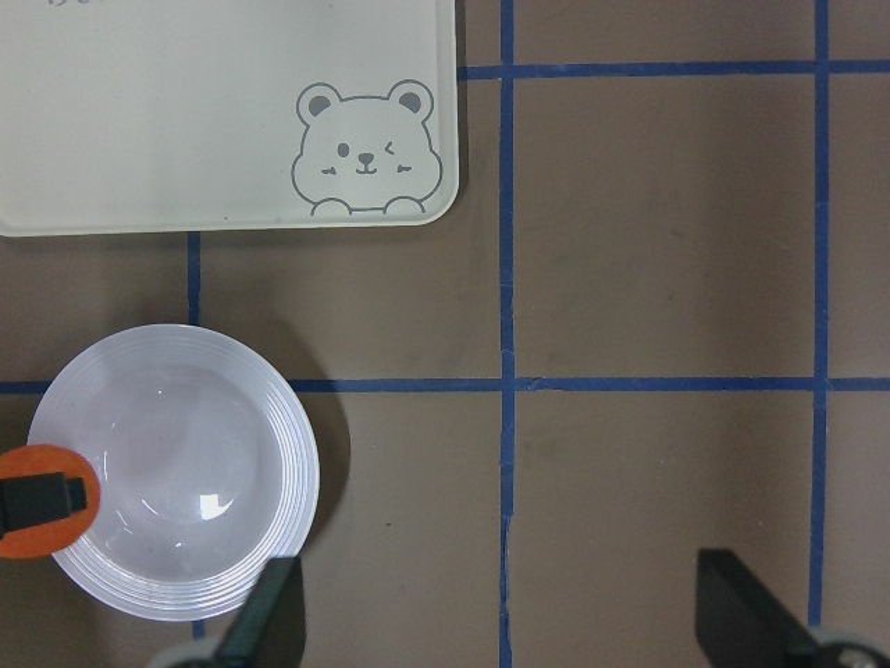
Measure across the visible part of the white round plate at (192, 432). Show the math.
True span ≈ 22.0 cm
Edge pixels: (145, 327), (211, 616)
Span in the image = √((211 − 145)² + (616 − 327)²) = 296 px
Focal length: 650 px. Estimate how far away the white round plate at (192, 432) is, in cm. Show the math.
Distance from the camera = focal length × true span ÷ span in the image = 650 × 22.0 ÷ 296 = 48.3 cm
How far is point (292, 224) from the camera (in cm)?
49.9
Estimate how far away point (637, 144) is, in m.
0.491
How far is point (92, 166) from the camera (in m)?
0.503
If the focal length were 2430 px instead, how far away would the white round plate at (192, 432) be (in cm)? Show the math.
Distance from the camera = focal length × true span ÷ span in the image = 2430 × 22.0 ÷ 296 = 180.6 cm
